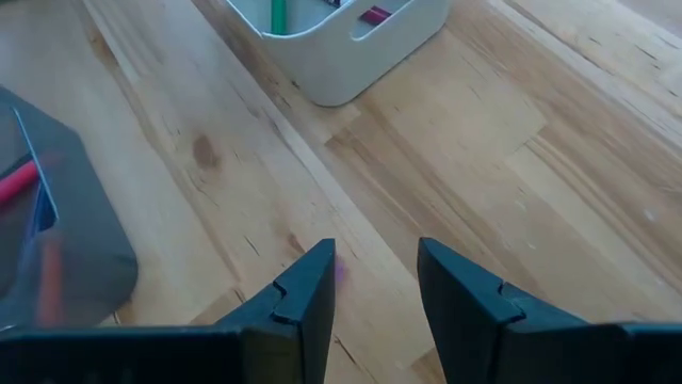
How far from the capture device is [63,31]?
0.350 meters

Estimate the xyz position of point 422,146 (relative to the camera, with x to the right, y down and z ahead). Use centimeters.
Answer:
(4.9, -3.0, 22.8)

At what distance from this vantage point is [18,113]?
23.9 centimetres

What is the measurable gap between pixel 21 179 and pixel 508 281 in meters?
0.373

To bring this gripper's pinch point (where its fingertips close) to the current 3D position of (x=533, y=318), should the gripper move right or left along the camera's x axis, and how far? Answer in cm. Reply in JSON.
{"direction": "right", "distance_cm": 2.2}

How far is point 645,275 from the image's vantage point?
0.179 metres

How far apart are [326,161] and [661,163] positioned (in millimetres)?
197

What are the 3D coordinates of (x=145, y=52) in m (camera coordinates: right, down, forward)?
(-0.185, -0.128, 0.313)

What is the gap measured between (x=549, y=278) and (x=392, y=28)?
0.171 metres

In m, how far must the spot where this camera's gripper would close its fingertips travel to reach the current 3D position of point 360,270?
0.107

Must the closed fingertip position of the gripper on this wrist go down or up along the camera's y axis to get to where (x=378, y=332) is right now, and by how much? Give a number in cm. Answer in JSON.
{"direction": "down", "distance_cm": 6.2}

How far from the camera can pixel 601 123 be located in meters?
0.207

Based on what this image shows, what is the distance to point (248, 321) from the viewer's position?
0.191 feet

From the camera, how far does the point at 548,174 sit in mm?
205

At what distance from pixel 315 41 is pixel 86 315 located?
0.739 feet

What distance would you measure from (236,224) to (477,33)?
21.8cm

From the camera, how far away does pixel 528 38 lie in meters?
0.235

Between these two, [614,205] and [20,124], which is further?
[20,124]

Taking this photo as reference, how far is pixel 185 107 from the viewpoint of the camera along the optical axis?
0.927ft

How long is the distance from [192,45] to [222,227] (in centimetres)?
17.4

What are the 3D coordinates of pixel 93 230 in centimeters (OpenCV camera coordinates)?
(-16.7, 2.5, 22.4)

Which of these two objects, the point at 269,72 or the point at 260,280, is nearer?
the point at 260,280

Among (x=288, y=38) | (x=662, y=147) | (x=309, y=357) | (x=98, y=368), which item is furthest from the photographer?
(x=662, y=147)

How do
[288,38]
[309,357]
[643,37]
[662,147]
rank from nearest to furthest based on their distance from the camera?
[309,357]
[288,38]
[662,147]
[643,37]

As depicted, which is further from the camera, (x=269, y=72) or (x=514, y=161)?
(x=269, y=72)

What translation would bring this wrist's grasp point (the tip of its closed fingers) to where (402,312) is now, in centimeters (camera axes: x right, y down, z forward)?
(2.1, 5.1, 9.1)

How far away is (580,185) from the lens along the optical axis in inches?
7.85
